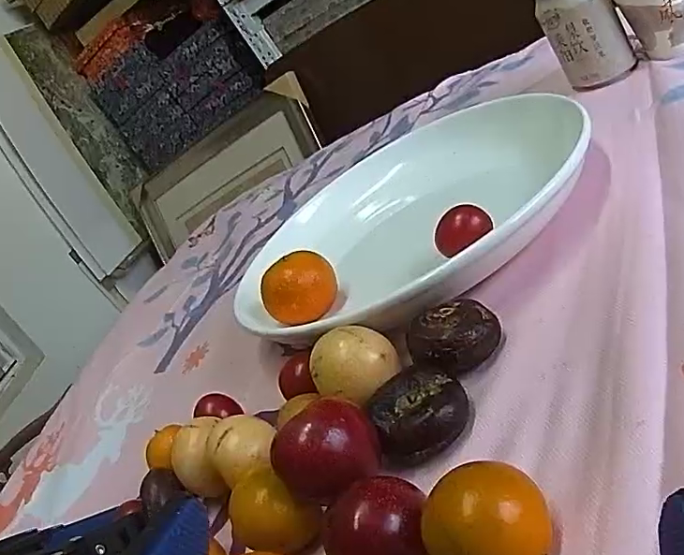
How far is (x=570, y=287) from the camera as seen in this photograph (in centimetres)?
24.7

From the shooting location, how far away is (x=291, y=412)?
264 millimetres

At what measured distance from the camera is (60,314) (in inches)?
57.95

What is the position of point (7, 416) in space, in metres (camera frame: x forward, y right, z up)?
(1.279, -0.875, -0.326)

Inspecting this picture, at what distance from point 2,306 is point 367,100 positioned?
1.070 m

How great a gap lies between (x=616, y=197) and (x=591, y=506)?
185 mm

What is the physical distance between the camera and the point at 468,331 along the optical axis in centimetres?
23.7

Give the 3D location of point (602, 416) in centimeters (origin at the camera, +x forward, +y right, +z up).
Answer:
(17.7, 8.8, -4.7)

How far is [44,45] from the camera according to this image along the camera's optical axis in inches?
61.63

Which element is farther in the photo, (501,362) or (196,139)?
(196,139)

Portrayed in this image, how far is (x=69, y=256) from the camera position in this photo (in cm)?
154.2

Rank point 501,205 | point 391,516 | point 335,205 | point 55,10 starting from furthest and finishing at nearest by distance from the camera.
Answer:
point 55,10 → point 335,205 → point 501,205 → point 391,516

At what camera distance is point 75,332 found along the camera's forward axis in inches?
58.76

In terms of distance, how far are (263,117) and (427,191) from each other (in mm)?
1057

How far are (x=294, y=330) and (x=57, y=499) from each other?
0.957 feet

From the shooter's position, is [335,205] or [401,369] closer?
[401,369]

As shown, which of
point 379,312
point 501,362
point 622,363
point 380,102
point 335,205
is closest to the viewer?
point 622,363

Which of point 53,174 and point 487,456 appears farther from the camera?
point 53,174

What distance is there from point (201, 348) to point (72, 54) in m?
1.609

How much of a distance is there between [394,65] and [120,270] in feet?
3.241

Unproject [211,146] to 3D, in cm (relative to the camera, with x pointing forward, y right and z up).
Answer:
(149.0, -35.3, 35.0)

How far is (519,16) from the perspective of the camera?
3.611 feet

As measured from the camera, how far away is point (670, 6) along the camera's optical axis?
1.194 ft
